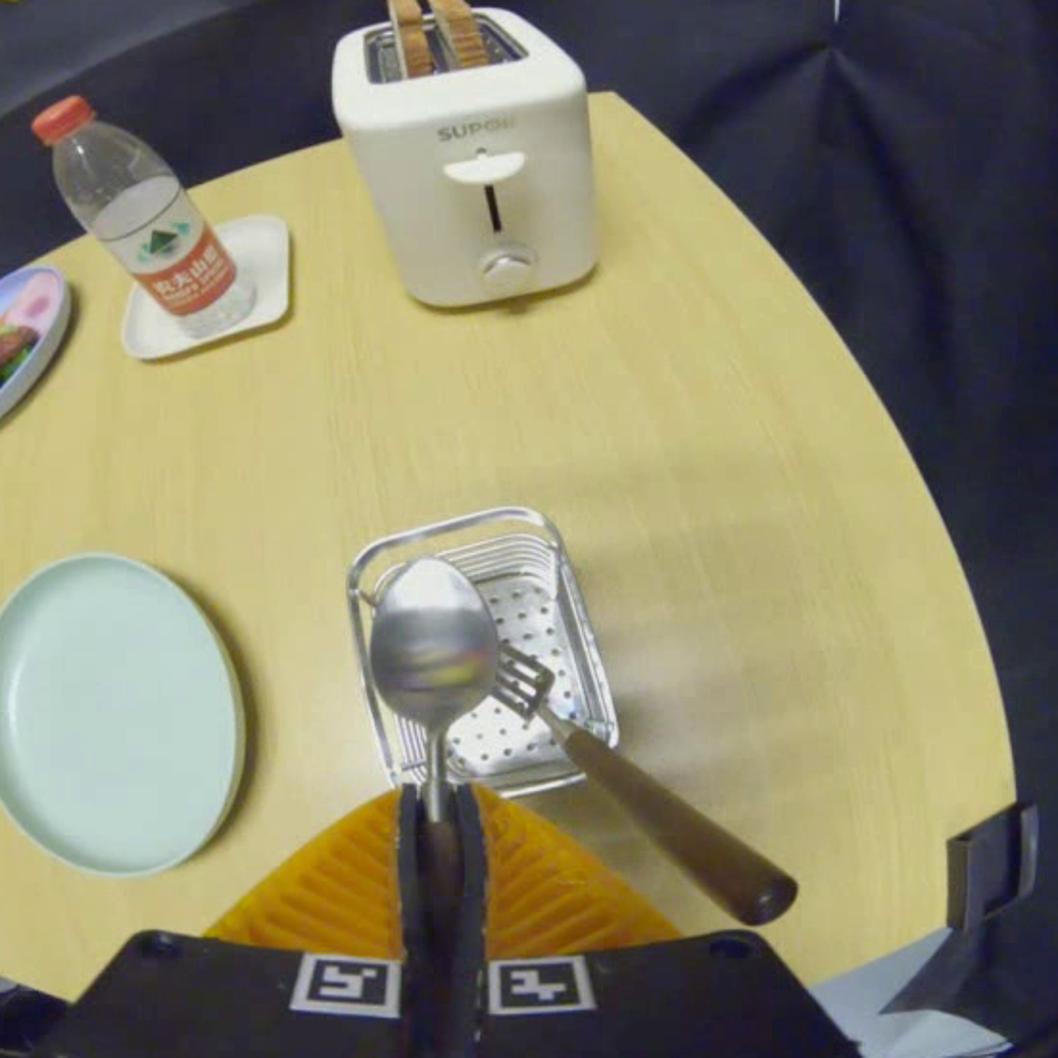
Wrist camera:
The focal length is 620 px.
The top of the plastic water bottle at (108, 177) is 8.5 in above the table.
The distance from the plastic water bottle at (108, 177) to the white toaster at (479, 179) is 7.7 in.
